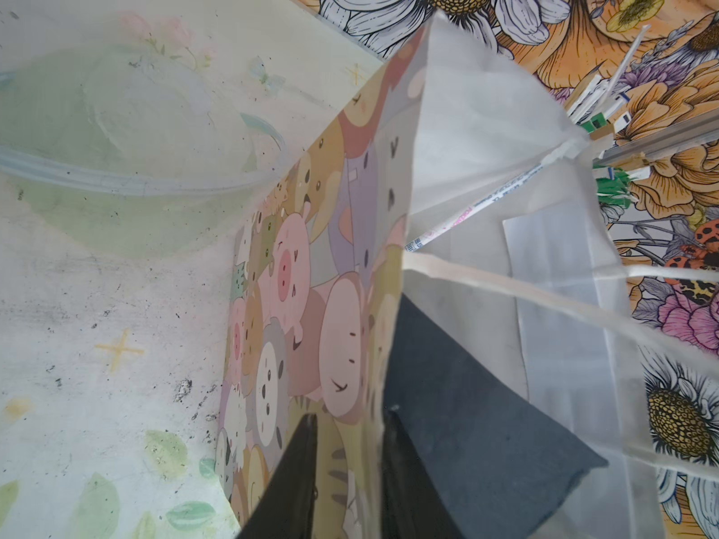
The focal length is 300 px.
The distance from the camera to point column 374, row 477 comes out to 7.8 centimetres.
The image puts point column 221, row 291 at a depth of 28.4 centimetres.
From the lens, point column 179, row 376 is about 25.6 centimetres away.
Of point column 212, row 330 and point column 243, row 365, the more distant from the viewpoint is point column 212, row 330.
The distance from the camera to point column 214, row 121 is 30.5 centimetres.
